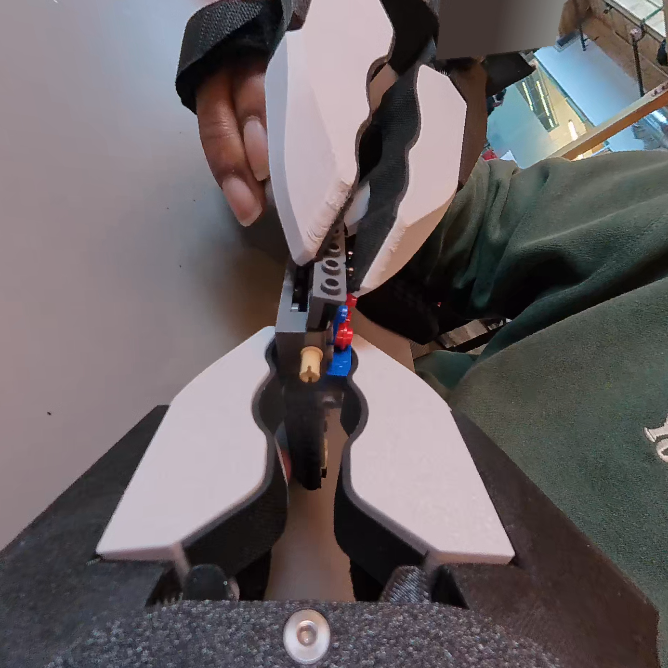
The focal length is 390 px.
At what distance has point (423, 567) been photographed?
0.059m

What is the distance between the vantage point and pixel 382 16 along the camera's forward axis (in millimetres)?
126

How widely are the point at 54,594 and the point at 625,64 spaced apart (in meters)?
7.312

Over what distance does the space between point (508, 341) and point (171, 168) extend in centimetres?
28.4

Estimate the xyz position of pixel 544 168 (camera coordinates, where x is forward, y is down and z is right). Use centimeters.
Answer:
(36.1, -14.0, 18.1)

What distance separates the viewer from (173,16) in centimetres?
27.1

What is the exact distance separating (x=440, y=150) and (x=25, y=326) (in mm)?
139

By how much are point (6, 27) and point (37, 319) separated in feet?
0.416

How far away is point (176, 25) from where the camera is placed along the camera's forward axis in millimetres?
270

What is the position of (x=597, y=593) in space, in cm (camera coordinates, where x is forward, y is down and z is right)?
(5.6, 3.9, 3.9)

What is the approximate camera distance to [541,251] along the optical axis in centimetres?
32.2

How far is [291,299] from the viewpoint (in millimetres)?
107

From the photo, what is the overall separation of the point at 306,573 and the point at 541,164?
1.230ft

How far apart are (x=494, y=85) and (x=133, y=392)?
3.779 feet

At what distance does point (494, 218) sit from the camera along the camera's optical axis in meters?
0.360

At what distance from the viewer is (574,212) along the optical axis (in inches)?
13.11

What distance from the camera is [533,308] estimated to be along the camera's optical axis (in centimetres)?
32.5

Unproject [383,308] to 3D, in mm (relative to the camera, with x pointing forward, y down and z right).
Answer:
(316, -18, 39)
